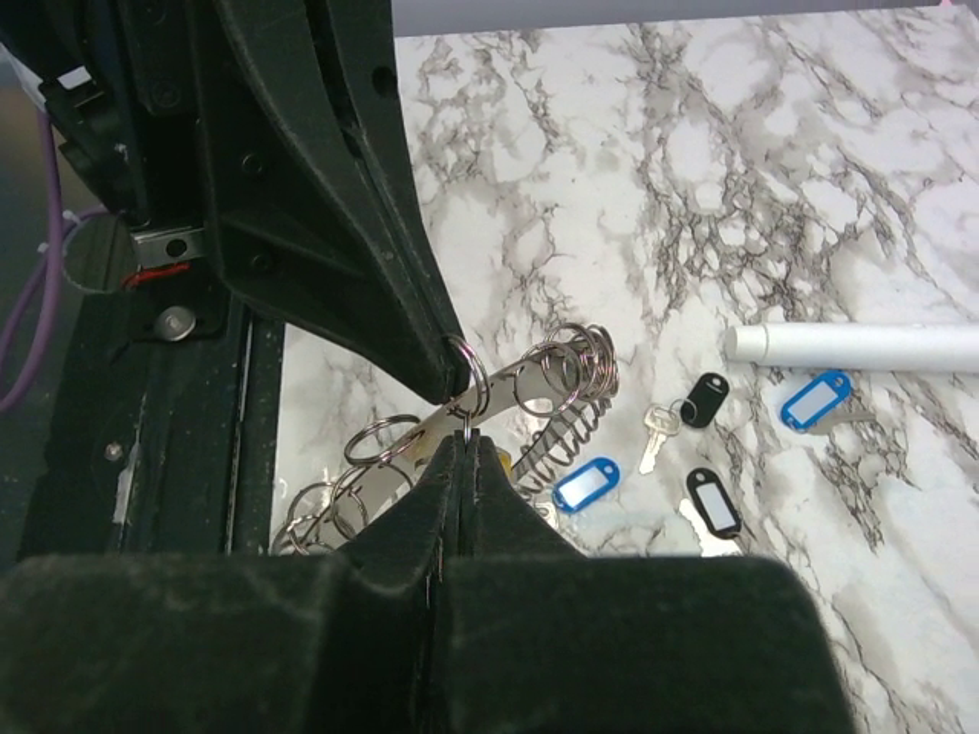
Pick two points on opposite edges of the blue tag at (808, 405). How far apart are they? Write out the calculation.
Actual size: about 4.8 cm
Edges: (786, 424), (844, 376)
Size in pixels = sqrt((844 - 786)^2 + (424 - 376)^2) = 75 px
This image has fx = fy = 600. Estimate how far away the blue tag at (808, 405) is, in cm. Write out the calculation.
Depth = focal length * actual size / size in pixels = 600 * 4.8 / 75 = 38.4 cm
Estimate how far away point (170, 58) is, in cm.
14.1
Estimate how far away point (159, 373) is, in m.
0.43
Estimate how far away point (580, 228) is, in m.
0.49
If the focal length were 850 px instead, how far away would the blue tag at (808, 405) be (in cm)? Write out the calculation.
Depth = focal length * actual size / size in pixels = 850 * 4.8 / 75 = 54.4 cm
